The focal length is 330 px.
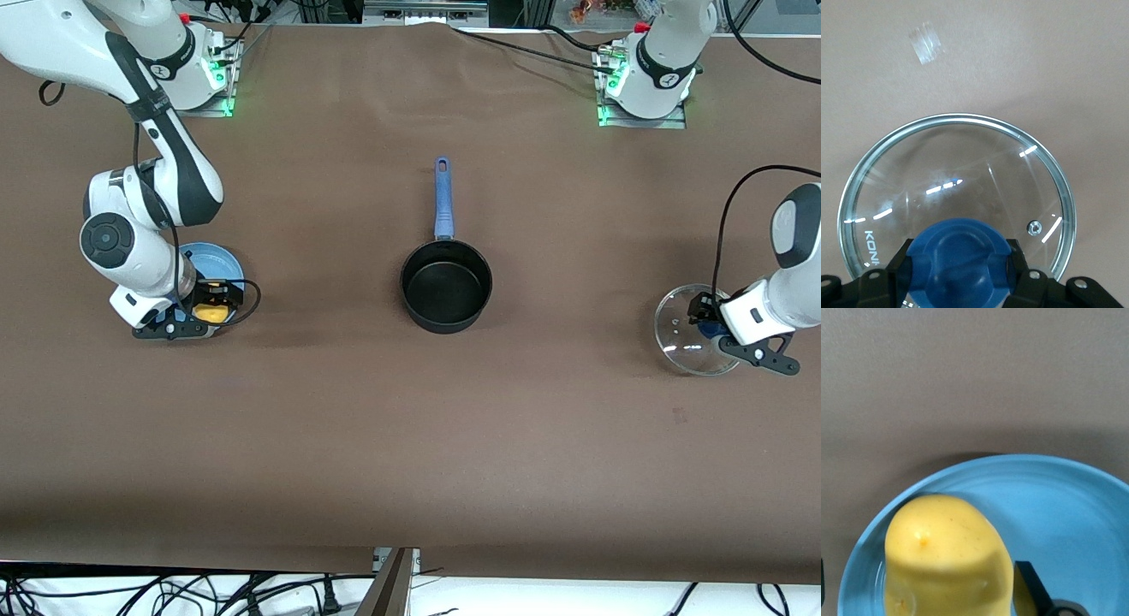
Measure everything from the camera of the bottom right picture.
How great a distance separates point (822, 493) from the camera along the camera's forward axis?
7.36 inches

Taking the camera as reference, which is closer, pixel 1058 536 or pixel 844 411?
pixel 844 411

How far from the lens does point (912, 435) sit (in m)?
0.18

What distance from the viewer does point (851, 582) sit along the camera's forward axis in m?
0.18

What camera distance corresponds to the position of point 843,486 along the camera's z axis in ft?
0.61

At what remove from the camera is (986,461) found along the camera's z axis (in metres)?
0.17

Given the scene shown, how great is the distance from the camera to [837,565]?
19.9cm

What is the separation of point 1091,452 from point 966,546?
0.09 meters

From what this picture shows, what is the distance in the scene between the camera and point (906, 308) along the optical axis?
167 millimetres

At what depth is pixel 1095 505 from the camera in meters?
0.19

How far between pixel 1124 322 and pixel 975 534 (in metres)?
0.14

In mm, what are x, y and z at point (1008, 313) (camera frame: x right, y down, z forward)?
(18, -79, 172)

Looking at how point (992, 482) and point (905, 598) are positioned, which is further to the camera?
point (992, 482)

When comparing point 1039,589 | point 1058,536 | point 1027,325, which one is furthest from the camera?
point 1058,536

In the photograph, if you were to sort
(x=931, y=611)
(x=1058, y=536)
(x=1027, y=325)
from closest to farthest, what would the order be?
(x=931, y=611) → (x=1027, y=325) → (x=1058, y=536)

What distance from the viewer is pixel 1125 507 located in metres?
0.19

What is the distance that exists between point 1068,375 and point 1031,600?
0.12 metres

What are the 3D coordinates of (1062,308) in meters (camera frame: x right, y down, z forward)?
(0.046, -0.082, 0.174)

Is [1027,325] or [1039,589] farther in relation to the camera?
[1027,325]

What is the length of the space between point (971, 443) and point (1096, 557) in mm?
102

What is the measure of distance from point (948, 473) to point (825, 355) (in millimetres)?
94

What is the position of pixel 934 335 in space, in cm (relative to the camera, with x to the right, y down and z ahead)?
(-2.2, -6.8, 17.1)
